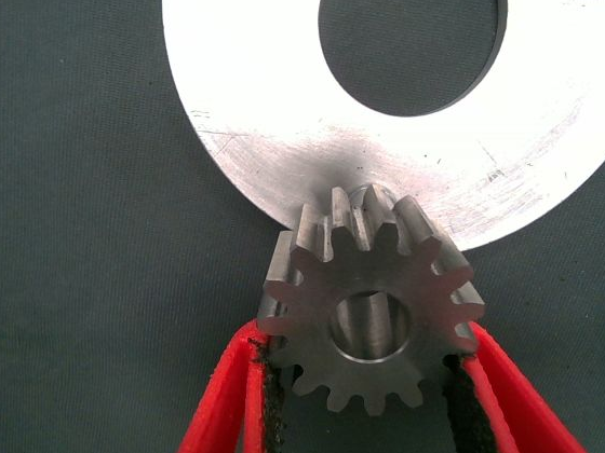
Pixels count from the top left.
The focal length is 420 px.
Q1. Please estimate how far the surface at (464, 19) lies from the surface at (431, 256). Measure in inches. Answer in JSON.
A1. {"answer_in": 3.0}

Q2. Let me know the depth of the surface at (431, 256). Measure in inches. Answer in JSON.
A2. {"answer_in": 2.8}

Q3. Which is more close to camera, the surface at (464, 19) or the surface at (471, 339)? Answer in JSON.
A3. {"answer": "surface at (471, 339)"}

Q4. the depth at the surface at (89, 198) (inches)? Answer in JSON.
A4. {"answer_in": 5.4}

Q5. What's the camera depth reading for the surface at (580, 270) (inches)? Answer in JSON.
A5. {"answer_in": 5.1}

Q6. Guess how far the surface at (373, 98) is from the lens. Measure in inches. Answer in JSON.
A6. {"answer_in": 4.7}

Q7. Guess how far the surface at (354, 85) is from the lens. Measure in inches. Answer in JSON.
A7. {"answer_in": 4.7}

